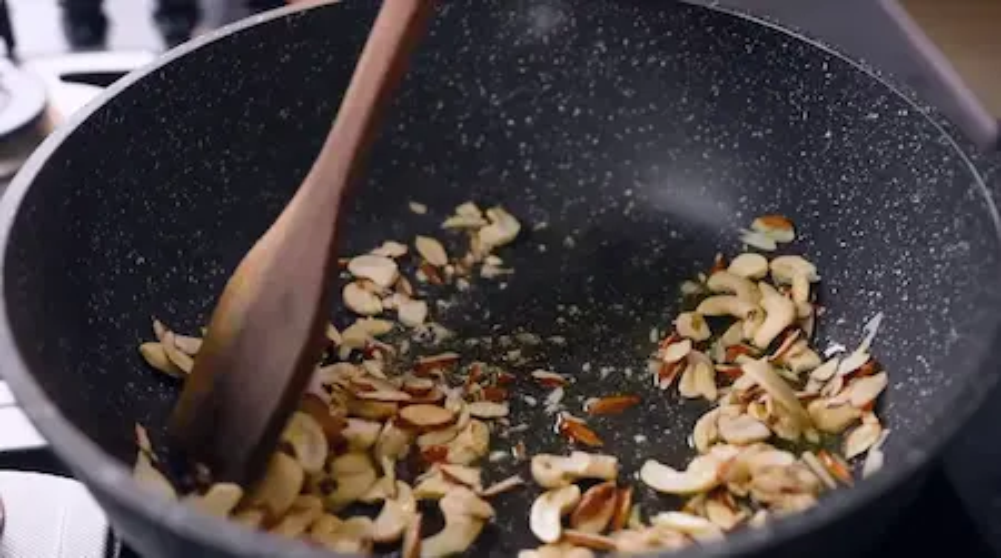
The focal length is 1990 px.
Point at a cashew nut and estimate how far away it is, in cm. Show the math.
Pixel: (572, 467)
Endpoints: (532, 472), (617, 465)
Size in pixels = √((617 − 532)² + (472 − 465)²) = 85 px
Actual size ≈ 2.5 cm
Distance = focal length × actual size / size in pixels = 1990 × 2.5 / 85 = 58.5 cm
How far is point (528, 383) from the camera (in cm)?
62.5
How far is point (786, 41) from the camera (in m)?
0.643
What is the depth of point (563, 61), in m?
0.681
